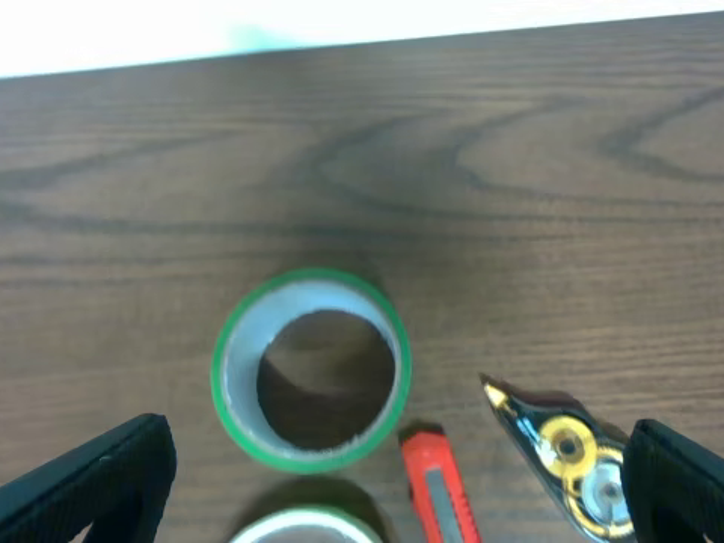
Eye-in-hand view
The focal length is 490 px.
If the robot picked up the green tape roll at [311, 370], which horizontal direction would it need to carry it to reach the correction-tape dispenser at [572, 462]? right
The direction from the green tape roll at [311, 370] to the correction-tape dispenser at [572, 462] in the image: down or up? down
